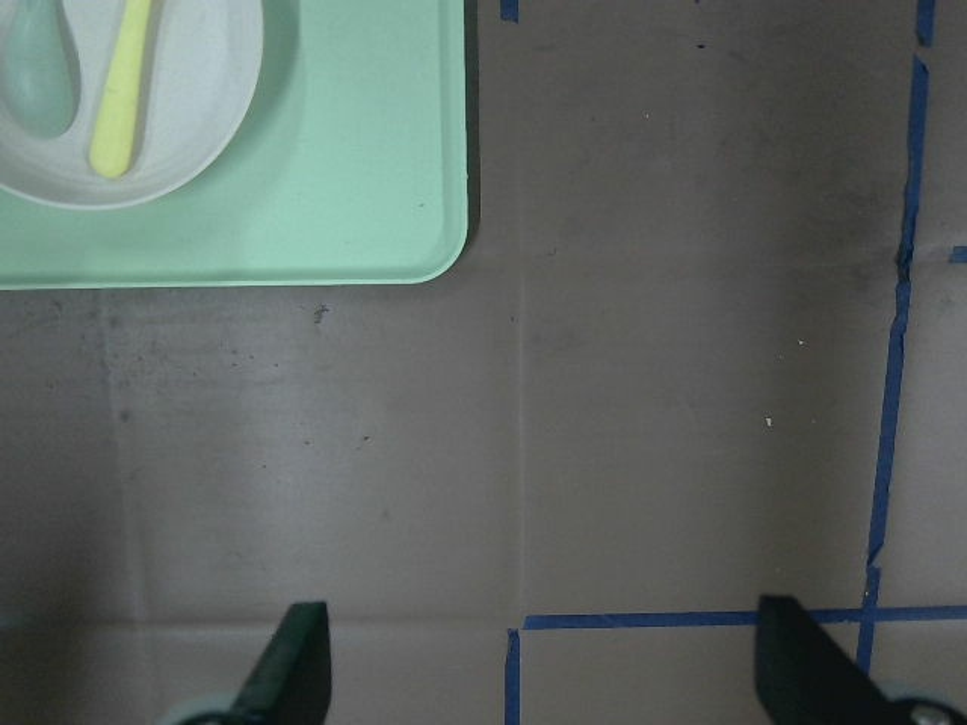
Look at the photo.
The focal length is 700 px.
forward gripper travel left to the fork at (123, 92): 24.5 centimetres
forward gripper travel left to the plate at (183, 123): 25.4 centimetres
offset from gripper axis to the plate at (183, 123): 18.6 centimetres to the left, 16.9 centimetres up
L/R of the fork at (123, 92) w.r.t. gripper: Left
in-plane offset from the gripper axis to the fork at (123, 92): 21.6 centimetres to the left, 18.4 centimetres up
